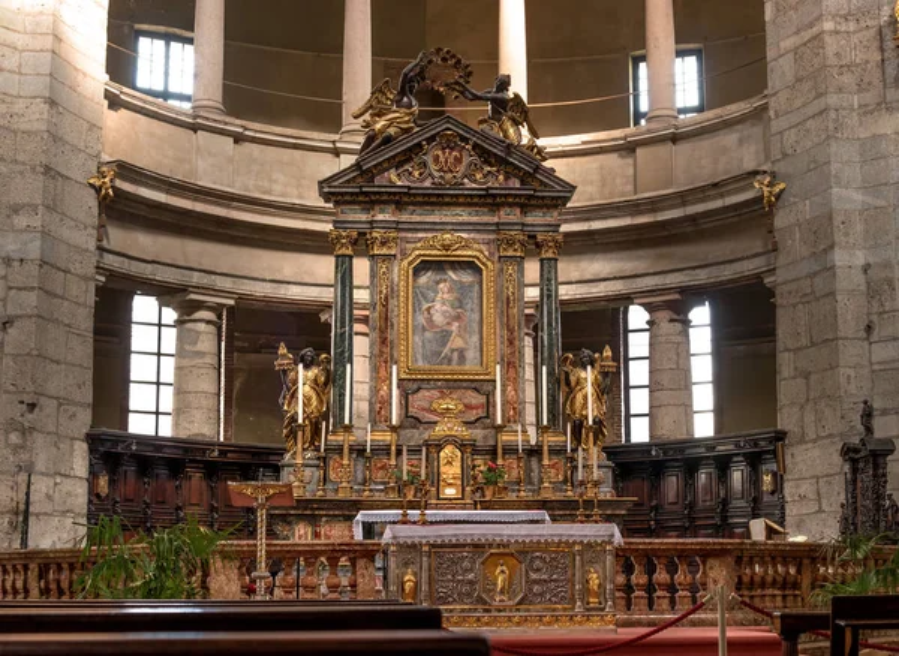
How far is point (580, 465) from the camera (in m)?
14.477
